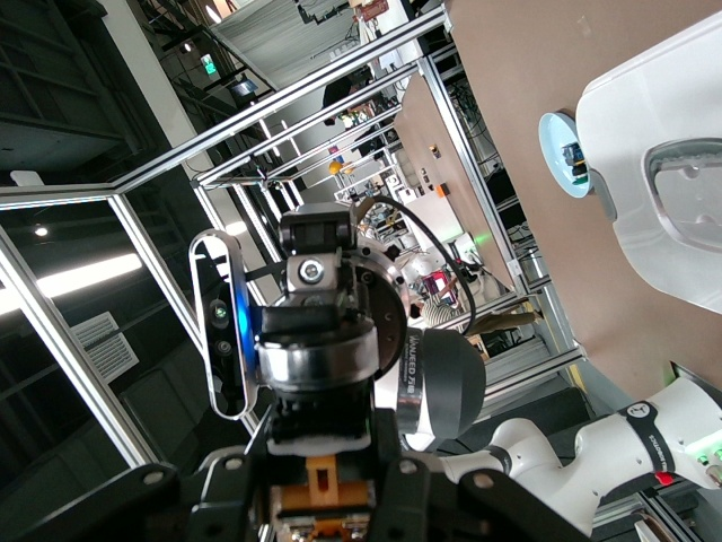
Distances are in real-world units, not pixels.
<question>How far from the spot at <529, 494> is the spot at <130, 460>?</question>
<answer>Around 113.7 centimetres.</answer>
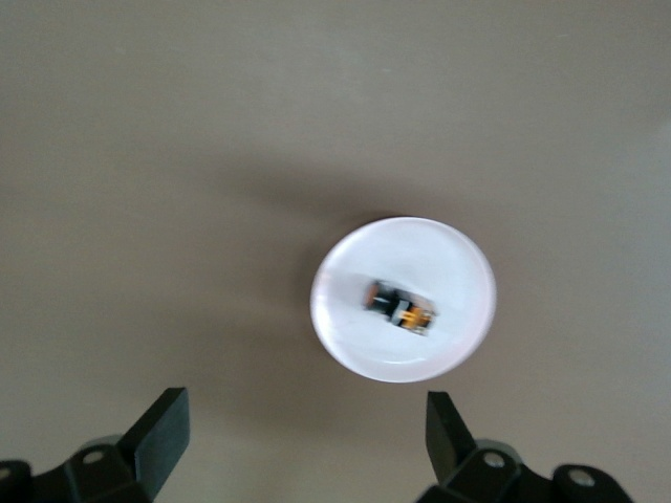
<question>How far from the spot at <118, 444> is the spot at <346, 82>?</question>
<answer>Around 34.2 centimetres.</answer>
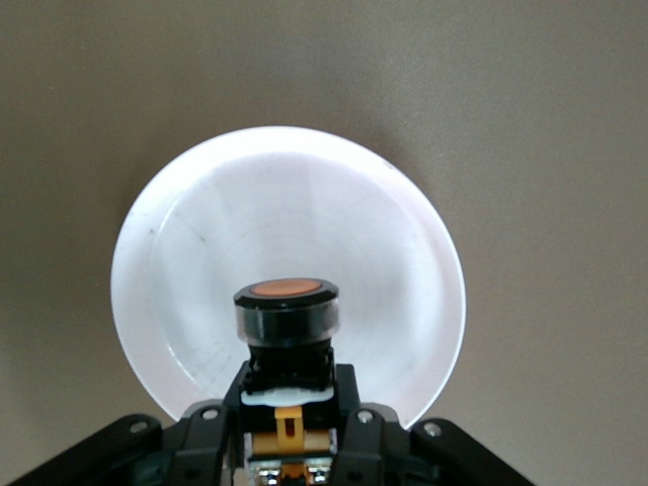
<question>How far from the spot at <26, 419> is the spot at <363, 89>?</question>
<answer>Around 29.9 centimetres.</answer>
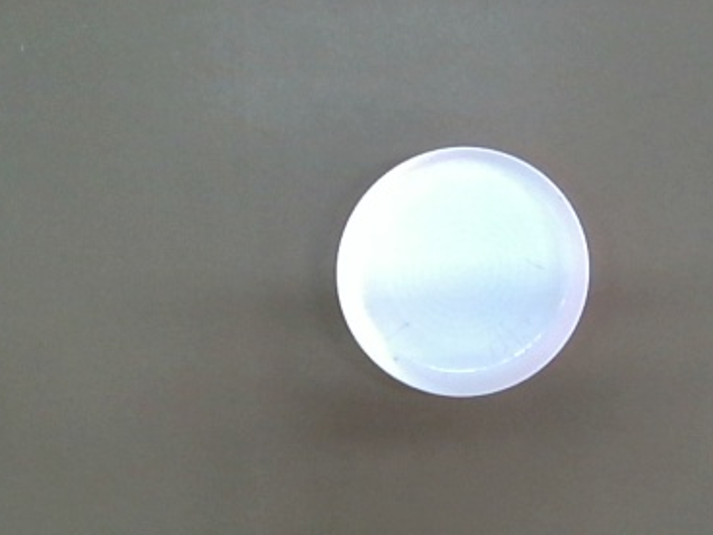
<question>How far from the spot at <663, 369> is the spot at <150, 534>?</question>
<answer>Around 43.1 centimetres.</answer>
